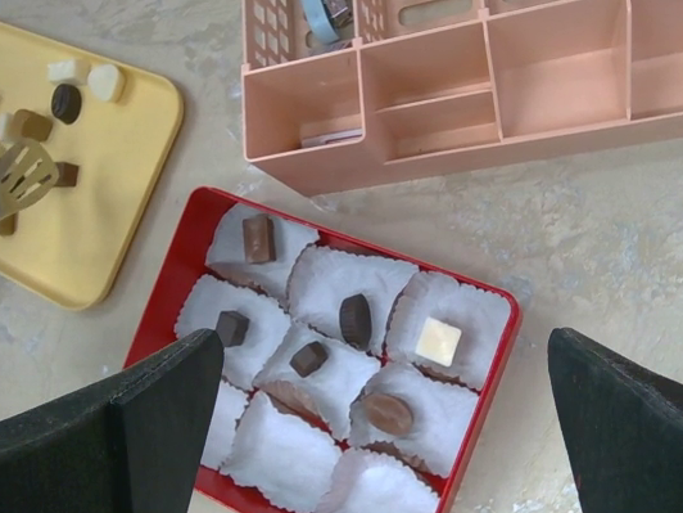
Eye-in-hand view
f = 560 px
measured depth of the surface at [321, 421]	15.8 inches.
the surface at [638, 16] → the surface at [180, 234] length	13.3 inches.
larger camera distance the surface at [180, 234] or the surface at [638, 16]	The surface at [180, 234].
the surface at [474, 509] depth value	14.5 inches.
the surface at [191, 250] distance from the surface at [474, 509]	11.1 inches.
